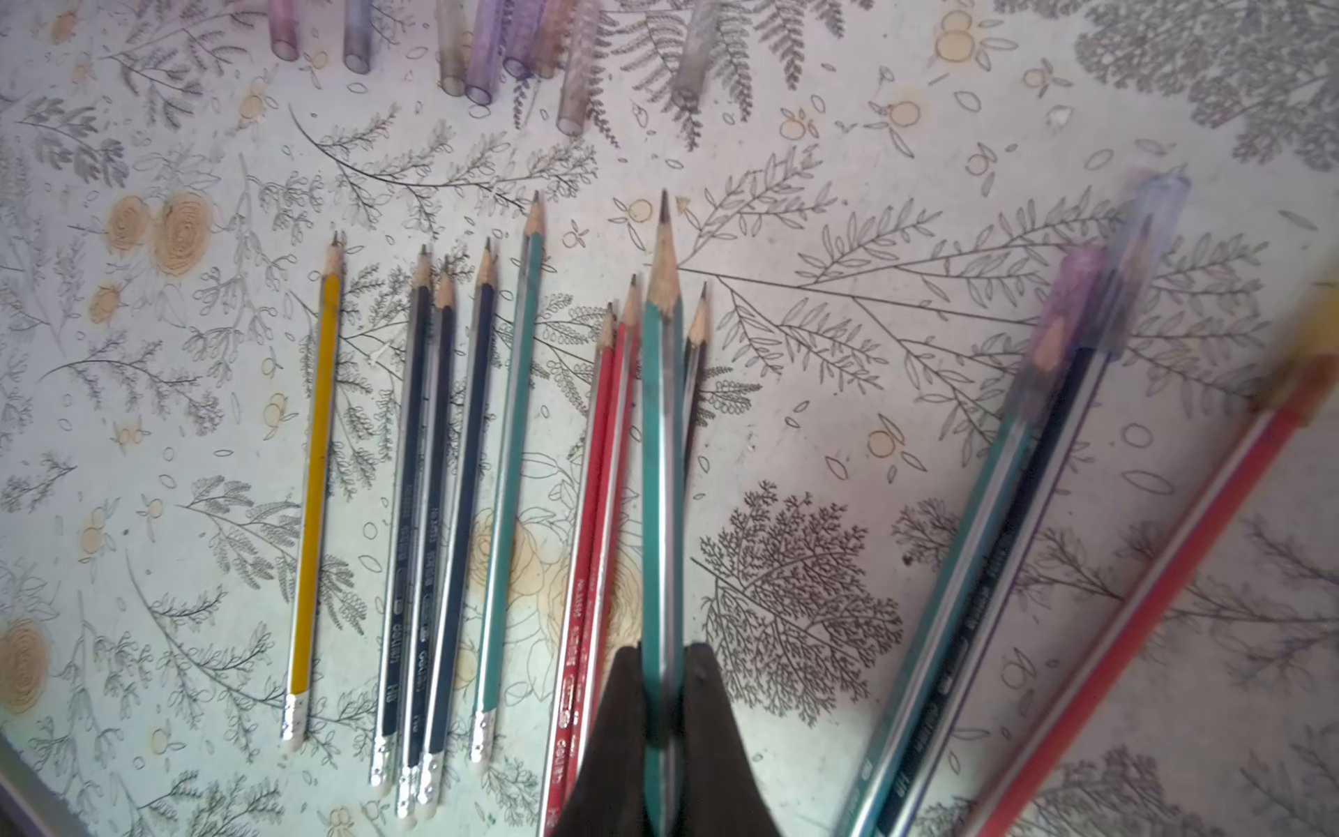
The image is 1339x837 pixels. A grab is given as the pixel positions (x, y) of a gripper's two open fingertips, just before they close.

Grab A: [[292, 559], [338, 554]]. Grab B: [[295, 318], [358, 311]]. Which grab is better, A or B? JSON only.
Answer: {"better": "A", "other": "slips"}

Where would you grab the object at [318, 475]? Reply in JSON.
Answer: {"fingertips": [[294, 481], [347, 482]]}

